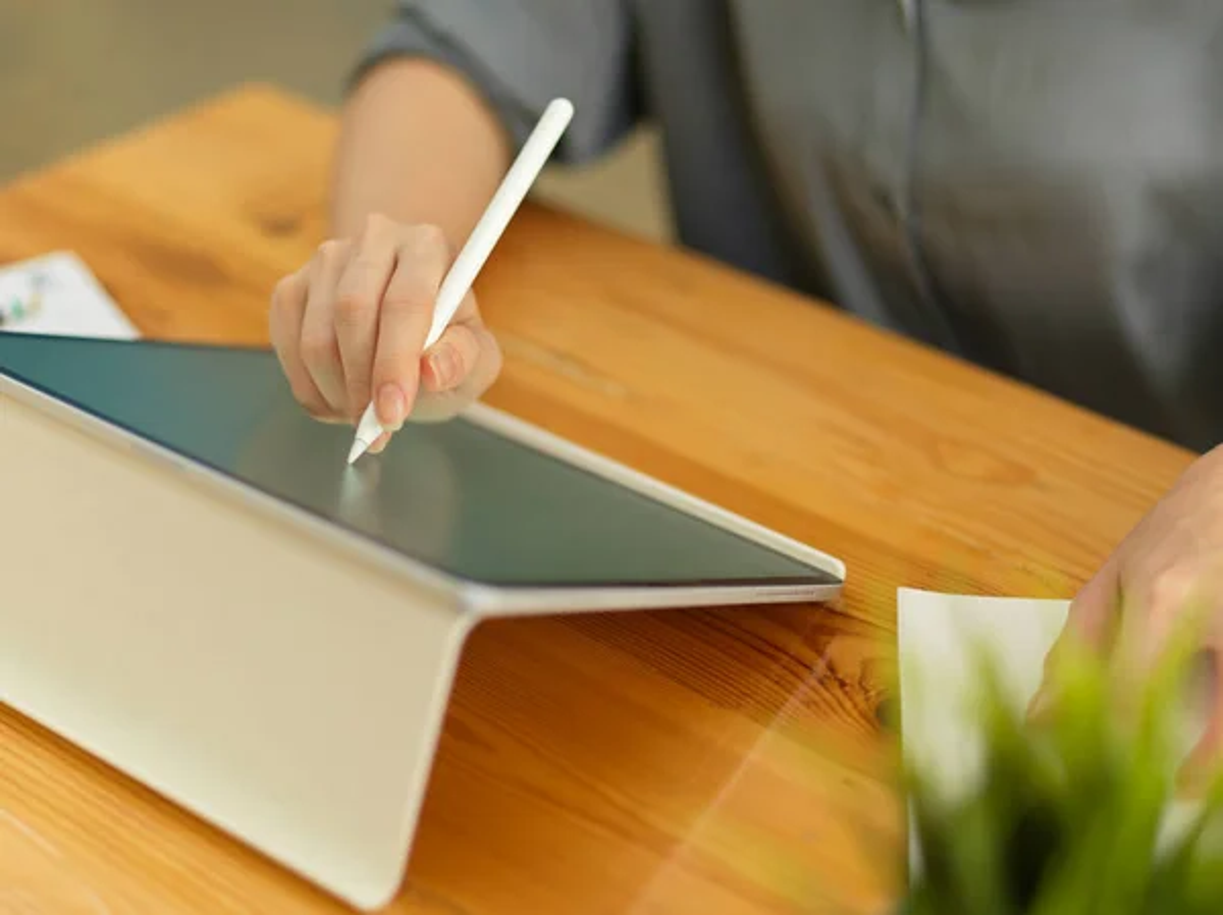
How long is the white stylus near x=480, y=241, as best you can tell? [cm]
Estimated 15.8 centimetres.
The white stylus near x=480, y=241 — depth? [cm]
Its depth is about 72.6 centimetres.
What would you say the width of the white stylus near x=480, y=241 is? [cm]
roughly 0.9 centimetres
